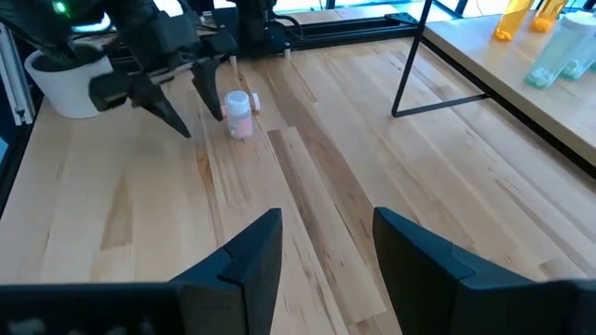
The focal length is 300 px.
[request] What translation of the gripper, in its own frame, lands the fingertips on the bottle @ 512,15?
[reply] 22.7 centimeters right, 9.9 centimeters up, 28.6 centimeters forward
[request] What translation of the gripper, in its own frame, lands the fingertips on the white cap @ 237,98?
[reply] 10.1 centimeters left, 0.2 centimeters up, 31.2 centimeters forward
